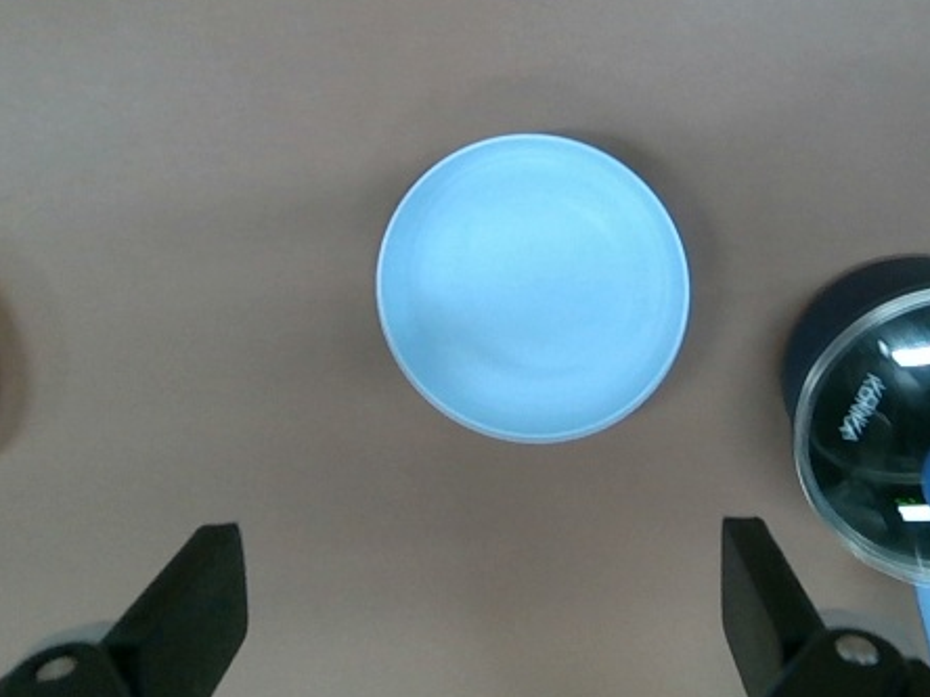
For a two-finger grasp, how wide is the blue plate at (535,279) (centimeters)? 19.9 centimeters
